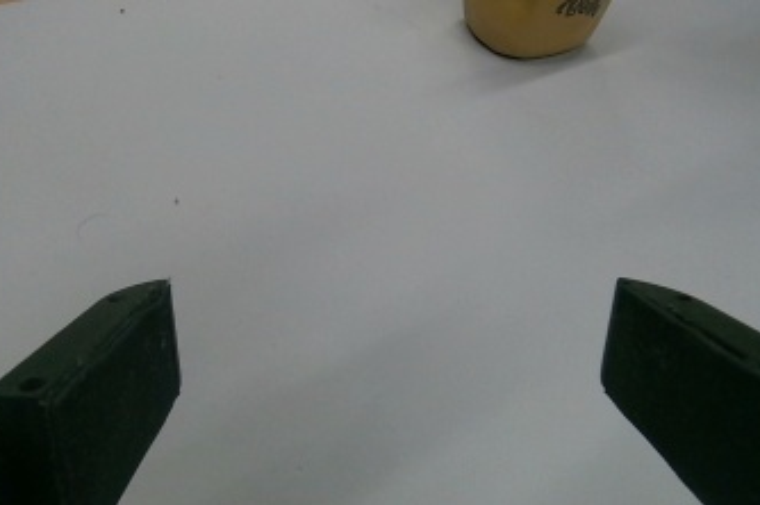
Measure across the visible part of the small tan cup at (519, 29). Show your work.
True span ≈ 7.4 cm
Opposite edges: (469, 29), (595, 29)
Apparent span = 595 − 469 = 126 px
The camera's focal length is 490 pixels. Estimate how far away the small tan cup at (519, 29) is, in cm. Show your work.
Depth = focal length × true span / apparent span = 490 × 7.4 / 126 = 28.8 cm
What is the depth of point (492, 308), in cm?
19.3
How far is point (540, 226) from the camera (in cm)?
22.0
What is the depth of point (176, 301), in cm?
18.7
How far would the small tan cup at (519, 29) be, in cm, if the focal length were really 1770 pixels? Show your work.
Depth = focal length × true span / apparent span = 1770 × 7.4 / 126 = 104.0 cm
